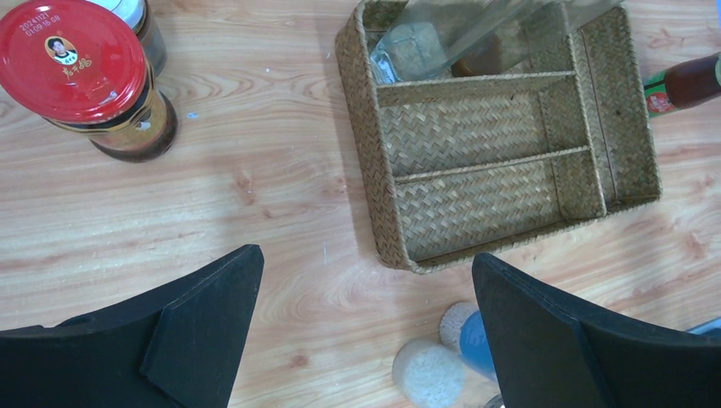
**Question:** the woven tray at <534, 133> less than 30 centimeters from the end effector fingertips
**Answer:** no

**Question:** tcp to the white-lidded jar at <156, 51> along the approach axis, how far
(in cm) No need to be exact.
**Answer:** That'd be 20 centimeters.

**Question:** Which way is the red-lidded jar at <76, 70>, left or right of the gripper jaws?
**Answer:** Looks like left.

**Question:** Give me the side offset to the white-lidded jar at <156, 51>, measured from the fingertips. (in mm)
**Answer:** I'd say 170 millimeters left.

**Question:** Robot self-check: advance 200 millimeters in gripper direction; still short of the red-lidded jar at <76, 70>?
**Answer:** no

